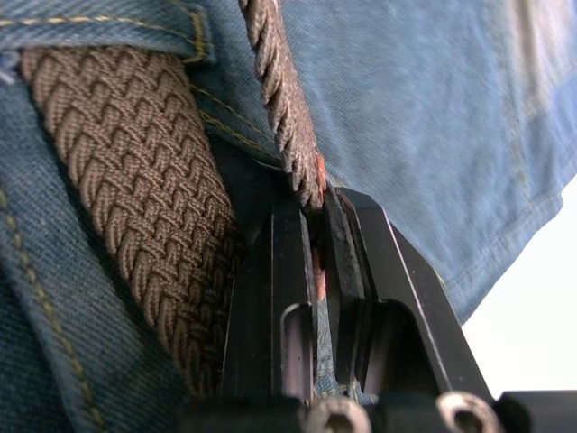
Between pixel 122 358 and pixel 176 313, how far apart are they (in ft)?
0.04

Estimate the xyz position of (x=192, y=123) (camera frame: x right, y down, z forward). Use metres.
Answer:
(-0.023, -0.021, 0.085)

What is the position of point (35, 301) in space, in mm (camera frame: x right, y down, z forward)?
(-48, 17, 67)

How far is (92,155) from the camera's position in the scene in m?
0.07

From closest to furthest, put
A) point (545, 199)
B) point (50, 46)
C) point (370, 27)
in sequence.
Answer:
point (50, 46), point (370, 27), point (545, 199)

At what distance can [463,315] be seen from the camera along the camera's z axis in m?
0.18

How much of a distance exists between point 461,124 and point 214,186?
0.17m

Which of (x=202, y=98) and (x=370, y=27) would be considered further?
(x=370, y=27)

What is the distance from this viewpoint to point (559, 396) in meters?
0.05

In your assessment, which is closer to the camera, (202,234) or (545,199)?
(202,234)

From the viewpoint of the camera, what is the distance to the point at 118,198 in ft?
0.23

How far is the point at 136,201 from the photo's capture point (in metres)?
0.07

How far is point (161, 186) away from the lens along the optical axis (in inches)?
3.00

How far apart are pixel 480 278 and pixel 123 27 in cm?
20.3

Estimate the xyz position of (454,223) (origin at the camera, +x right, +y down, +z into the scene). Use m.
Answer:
(0.087, 0.006, 0.189)

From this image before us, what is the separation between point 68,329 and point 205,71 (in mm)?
69

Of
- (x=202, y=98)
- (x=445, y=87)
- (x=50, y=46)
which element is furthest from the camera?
(x=445, y=87)

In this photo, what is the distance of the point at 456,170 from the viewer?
19.5 centimetres

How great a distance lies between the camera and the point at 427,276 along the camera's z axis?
0.06 meters

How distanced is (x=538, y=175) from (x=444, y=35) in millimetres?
140

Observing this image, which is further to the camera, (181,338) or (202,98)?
(202,98)

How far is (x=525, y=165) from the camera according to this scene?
0.25 meters

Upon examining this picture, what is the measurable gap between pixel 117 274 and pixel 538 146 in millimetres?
299
